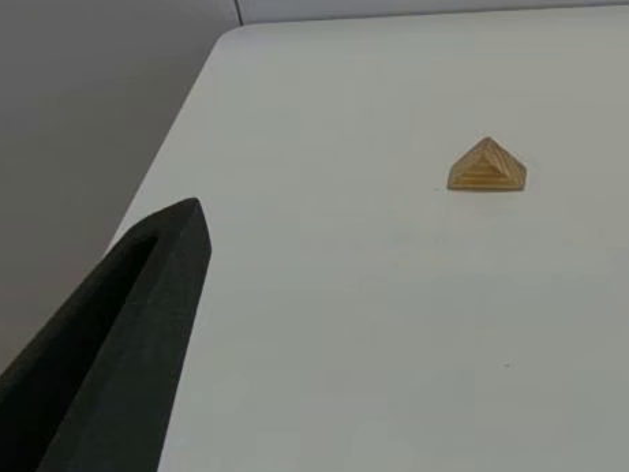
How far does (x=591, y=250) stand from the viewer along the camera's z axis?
0.474 m

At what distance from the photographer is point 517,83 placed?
62.4cm

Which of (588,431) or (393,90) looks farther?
(393,90)

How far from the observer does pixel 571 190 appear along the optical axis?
519 mm

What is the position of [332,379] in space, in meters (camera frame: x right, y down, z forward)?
(0.010, 0.070, 0.435)

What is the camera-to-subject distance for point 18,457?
88mm

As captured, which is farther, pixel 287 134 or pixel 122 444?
pixel 287 134

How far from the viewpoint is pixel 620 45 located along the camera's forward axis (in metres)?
0.645

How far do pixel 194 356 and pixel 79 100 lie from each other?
46.7cm

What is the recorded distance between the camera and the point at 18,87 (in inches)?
34.26

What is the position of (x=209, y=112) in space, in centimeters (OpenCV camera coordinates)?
(-7.0, -8.7, 65.5)

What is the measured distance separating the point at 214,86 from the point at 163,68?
157mm

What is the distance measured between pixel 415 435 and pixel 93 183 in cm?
60.7

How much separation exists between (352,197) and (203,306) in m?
0.117

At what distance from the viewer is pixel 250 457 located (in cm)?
40.7

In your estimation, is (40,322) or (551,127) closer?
(551,127)

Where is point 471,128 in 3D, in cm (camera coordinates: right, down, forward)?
(10.7, -7.2, 58.8)

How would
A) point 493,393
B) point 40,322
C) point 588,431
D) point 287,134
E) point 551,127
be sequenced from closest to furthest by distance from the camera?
point 588,431
point 493,393
point 551,127
point 287,134
point 40,322

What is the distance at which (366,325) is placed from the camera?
18.14 inches

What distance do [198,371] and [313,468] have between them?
0.089 m

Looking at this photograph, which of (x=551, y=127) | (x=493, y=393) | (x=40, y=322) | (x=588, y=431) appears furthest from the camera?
(x=40, y=322)

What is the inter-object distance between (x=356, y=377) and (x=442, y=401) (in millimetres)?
46

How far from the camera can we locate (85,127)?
884 millimetres
